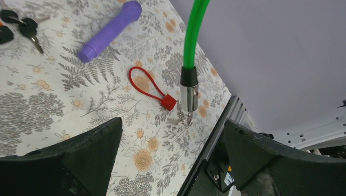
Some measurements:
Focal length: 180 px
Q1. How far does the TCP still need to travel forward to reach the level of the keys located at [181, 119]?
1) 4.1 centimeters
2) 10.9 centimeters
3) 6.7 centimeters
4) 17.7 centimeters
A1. 4)

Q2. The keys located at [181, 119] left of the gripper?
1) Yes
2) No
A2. 2)

